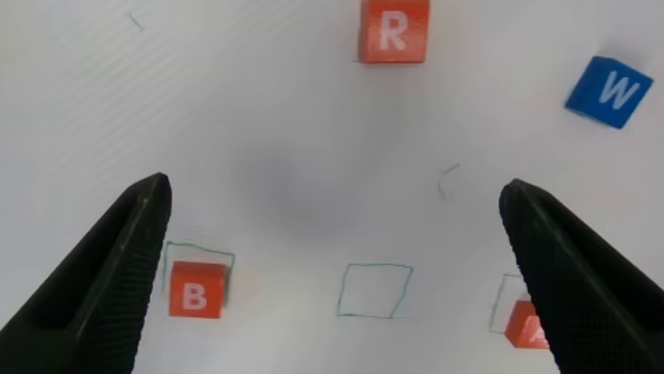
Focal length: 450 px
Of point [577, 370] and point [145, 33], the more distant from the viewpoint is point [145, 33].
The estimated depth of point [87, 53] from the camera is 8.1 inches.
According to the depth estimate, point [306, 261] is 10.5 inches from the camera.
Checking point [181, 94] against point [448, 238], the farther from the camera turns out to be point [448, 238].
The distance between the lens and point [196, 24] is 8.3 inches.
